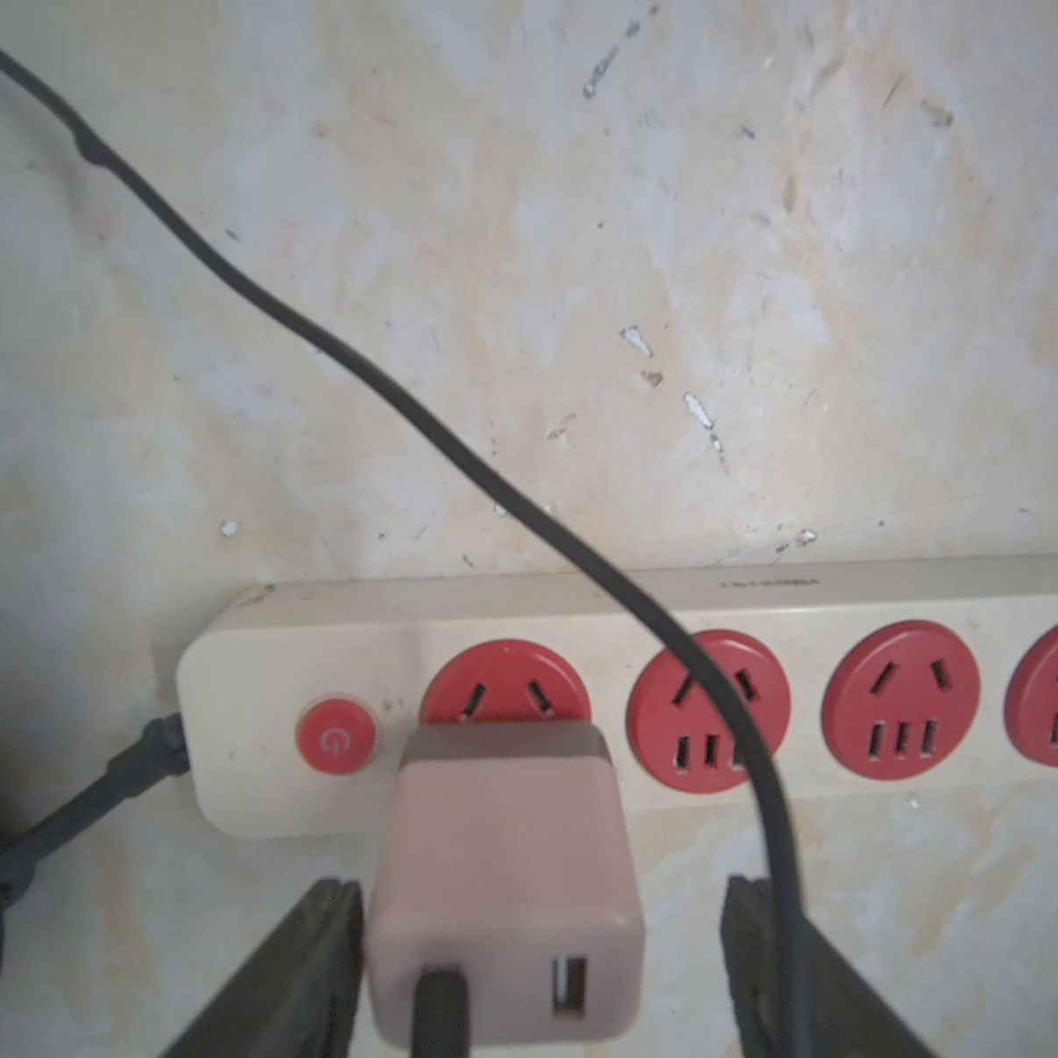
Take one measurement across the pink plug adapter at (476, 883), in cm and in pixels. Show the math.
Real span: about 3.6 cm
Edges: (374, 887), (635, 879)
Span in pixels = sqrt((635 - 374)^2 + (887 - 879)^2) = 261 px
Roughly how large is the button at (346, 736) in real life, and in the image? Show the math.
Real span: about 1.6 cm
Edges: (296, 736), (376, 736)
Span in pixels = 376 - 296 = 80 px
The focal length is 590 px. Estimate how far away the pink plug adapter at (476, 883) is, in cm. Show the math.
Distance = focal length * real span / span in pixels = 590 * 3.6 / 261 = 8.1 cm
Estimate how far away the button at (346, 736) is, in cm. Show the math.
Distance = focal length * real span / span in pixels = 590 * 1.6 / 80 = 11.8 cm
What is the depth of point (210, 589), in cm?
13.9
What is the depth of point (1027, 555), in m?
0.159
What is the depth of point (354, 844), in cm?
15.9
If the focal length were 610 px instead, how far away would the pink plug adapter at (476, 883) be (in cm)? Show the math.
Distance = focal length * real span / span in pixels = 610 * 3.6 / 261 = 8.4 cm
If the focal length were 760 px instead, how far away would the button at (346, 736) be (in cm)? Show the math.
Distance = focal length * real span / span in pixels = 760 * 1.6 / 80 = 15.2 cm
